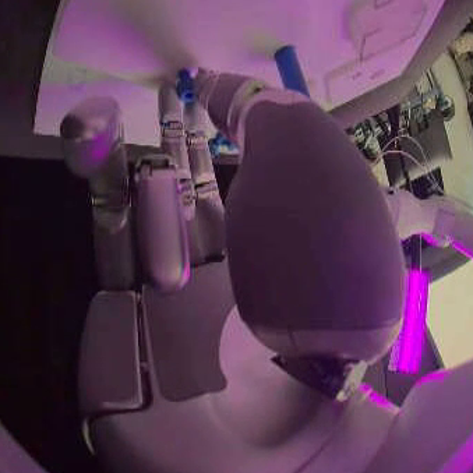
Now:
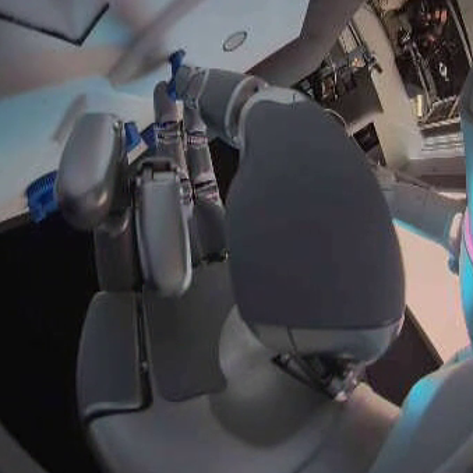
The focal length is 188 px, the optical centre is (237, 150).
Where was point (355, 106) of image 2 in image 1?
[425, 148]
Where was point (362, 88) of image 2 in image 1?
[433, 131]
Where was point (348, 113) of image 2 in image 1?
[418, 154]
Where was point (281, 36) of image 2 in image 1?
[390, 75]
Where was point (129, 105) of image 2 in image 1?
[318, 94]
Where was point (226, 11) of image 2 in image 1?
[380, 60]
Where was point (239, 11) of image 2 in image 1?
[383, 60]
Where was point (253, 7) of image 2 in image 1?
[388, 59]
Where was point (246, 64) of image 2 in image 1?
[367, 89]
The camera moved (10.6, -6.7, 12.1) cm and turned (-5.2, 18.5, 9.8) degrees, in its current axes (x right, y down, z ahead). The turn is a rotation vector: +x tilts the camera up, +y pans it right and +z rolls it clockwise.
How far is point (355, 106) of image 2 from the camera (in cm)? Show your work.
In image 1: (425, 148)
Lens distortion: too large to triangulate
Estimated depth ≈ 131.0 cm
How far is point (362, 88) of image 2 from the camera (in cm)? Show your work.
In image 1: (433, 131)
Lens distortion: too large to triangulate
Estimated depth ≈ 130.8 cm
